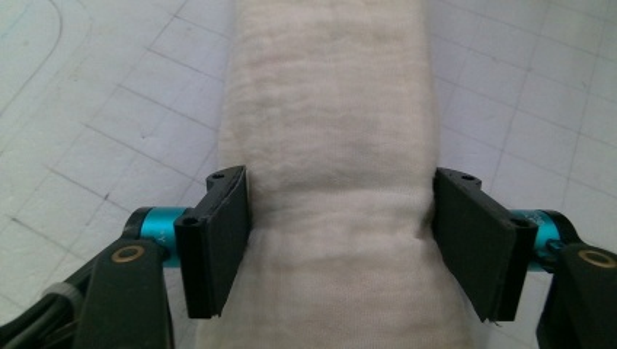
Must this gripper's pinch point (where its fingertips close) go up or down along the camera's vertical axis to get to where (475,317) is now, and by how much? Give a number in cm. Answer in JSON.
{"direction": "down", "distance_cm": 3.4}

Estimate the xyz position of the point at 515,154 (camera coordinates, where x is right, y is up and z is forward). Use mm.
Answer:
(75, 7, 114)

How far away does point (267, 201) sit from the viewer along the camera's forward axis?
0.085 meters

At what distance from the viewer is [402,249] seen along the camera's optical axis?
0.079 meters

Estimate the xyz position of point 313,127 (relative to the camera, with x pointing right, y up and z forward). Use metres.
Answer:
(0.001, 0.013, 0.087)

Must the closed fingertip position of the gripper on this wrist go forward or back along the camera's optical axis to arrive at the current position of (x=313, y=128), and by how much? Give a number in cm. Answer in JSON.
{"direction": "back", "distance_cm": 2.7}

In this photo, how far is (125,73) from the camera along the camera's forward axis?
0.125 metres

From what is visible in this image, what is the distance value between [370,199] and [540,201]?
0.069 metres

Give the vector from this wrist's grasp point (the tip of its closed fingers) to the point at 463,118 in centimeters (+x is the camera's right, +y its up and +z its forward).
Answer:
(4.9, 2.8, 0.5)

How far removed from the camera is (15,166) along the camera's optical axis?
113mm

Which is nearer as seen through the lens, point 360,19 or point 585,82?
point 360,19

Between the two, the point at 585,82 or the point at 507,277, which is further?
the point at 585,82

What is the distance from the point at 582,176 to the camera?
111 mm

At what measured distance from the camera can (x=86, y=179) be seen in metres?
0.111

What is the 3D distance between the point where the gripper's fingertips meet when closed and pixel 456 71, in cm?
7.0

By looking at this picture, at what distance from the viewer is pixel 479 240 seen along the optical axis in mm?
67

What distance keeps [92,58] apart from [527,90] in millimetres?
174

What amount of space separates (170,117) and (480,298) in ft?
0.372

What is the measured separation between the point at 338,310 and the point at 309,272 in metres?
0.011

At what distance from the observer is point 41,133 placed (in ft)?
0.383

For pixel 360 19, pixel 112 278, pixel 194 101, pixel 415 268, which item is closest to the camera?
pixel 112 278

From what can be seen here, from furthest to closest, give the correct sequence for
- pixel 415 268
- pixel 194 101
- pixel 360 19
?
1. pixel 194 101
2. pixel 360 19
3. pixel 415 268

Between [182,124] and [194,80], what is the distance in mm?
19

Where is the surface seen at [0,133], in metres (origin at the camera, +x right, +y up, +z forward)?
(-0.115, 0.015, 0.117)

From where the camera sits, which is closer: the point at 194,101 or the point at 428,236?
the point at 428,236

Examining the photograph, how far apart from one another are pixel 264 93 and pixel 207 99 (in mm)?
40

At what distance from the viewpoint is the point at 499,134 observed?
0.116m
